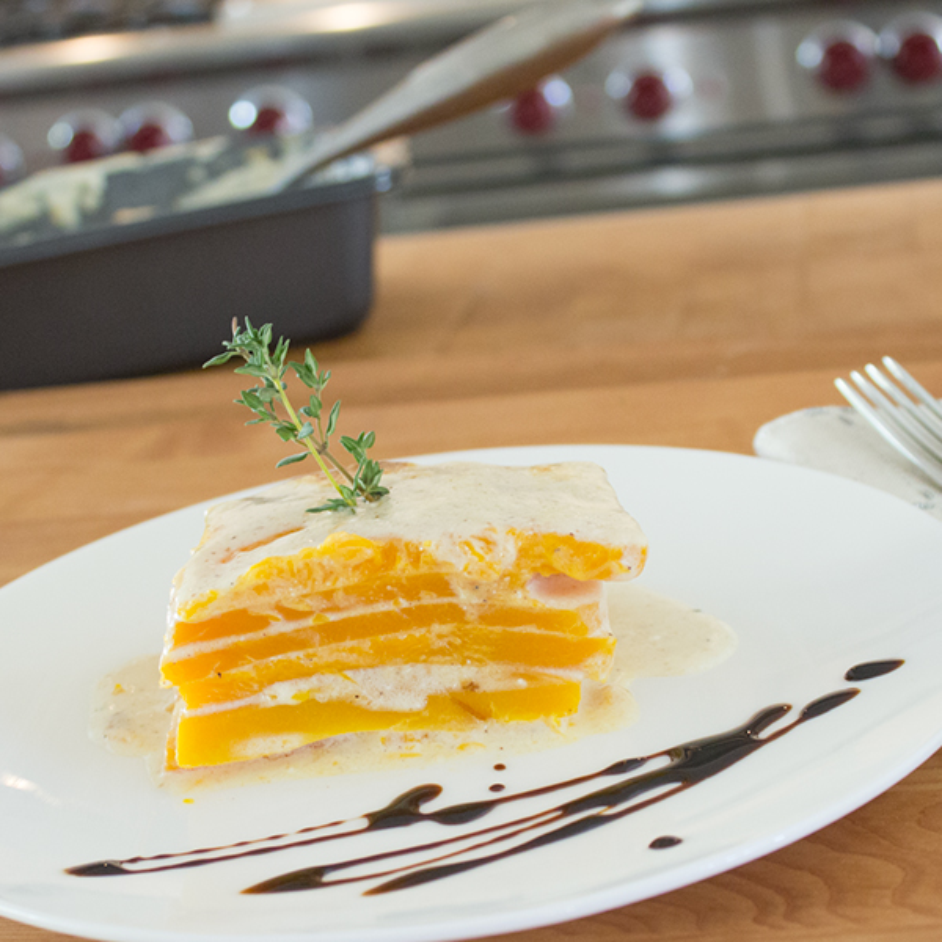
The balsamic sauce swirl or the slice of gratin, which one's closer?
the balsamic sauce swirl
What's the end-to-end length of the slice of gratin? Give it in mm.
107 millimeters
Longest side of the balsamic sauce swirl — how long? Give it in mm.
159 millimeters
